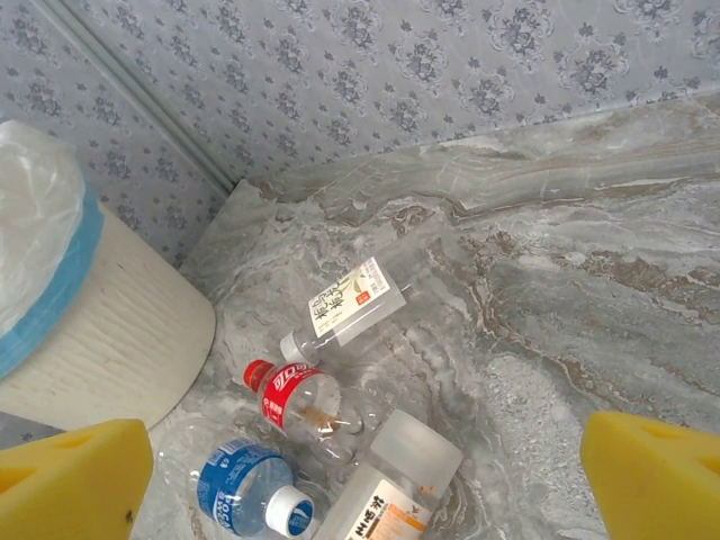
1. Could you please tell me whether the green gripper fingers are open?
The fingers are yellow, and they're apart.
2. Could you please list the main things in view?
There are four plastic bottles, a cream bin with a liner, a marbled surface, floral-patterned walls and two yellow gripper fingers.
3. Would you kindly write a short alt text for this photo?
Empty plastic bottles lie on a grey marbled surface beside a lined bin, seen between two yellow gripper fingers.
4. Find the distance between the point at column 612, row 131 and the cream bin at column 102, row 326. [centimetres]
54.7
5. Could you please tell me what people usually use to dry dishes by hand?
A tea towel.
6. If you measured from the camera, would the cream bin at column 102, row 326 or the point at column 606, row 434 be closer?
point at column 606, row 434
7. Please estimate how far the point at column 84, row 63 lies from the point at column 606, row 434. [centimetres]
85.2
